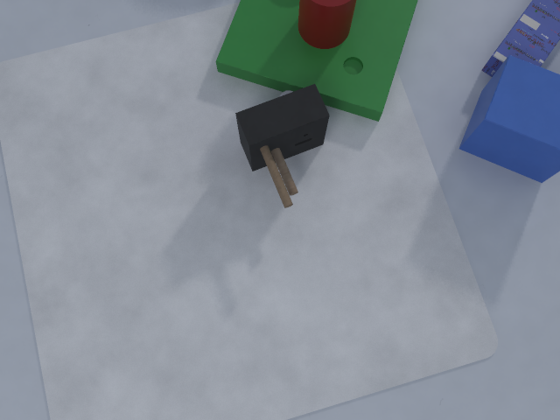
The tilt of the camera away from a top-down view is 15°.
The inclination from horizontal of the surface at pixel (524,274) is 0°.
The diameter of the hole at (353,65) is 1.9 cm.
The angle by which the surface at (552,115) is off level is 0°.
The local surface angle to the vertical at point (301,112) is 90°.
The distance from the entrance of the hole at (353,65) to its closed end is 0.5 cm.
